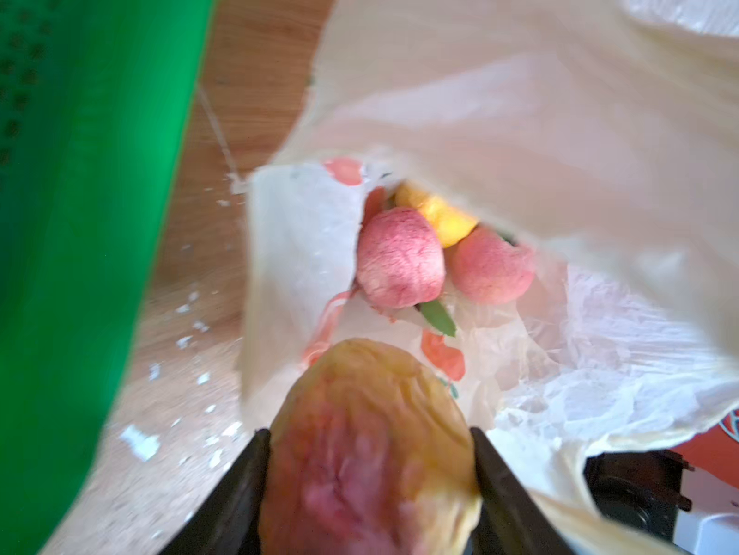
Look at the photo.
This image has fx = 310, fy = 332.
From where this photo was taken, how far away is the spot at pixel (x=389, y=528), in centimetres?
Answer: 7.4
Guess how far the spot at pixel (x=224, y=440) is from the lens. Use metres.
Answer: 0.185
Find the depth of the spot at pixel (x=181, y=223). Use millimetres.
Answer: 173
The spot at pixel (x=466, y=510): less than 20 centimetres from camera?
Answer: Yes.
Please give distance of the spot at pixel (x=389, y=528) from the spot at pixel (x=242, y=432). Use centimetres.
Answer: 14.7
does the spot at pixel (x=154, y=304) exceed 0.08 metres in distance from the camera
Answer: Yes.
